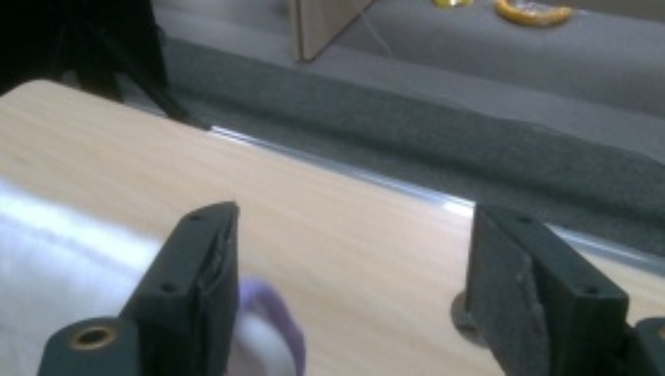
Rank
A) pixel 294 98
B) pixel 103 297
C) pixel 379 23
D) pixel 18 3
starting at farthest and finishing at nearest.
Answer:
pixel 379 23 → pixel 294 98 → pixel 18 3 → pixel 103 297

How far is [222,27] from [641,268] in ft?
5.273

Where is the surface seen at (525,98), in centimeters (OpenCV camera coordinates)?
(58.7, -27.3, 165.6)

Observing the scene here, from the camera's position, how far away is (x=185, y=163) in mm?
475

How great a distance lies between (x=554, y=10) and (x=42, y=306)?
215.9 cm

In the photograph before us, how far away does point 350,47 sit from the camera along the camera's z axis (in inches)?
74.70

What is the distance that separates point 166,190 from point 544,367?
0.412 m

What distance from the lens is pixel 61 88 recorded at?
1.881 ft

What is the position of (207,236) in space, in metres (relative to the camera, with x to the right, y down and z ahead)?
(-0.021, 0.008, 0.087)

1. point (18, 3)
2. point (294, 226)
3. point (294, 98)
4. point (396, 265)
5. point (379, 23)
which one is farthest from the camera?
point (379, 23)

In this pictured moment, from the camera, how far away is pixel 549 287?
0.257 feet

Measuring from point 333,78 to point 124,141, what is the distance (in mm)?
1302

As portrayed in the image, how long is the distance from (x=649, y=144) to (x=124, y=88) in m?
1.563

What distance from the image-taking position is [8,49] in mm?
1286

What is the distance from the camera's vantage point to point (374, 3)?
84.91 inches

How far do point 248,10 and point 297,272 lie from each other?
1.944 metres

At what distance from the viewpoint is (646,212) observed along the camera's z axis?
1301 mm

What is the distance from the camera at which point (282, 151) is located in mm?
1469

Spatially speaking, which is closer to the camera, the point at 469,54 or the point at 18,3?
the point at 18,3

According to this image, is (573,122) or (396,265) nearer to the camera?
(396,265)

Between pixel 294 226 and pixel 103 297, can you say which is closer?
pixel 103 297

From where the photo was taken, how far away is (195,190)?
1.476 ft

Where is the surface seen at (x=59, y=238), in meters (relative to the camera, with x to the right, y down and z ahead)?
(-0.076, 0.014, 0.141)
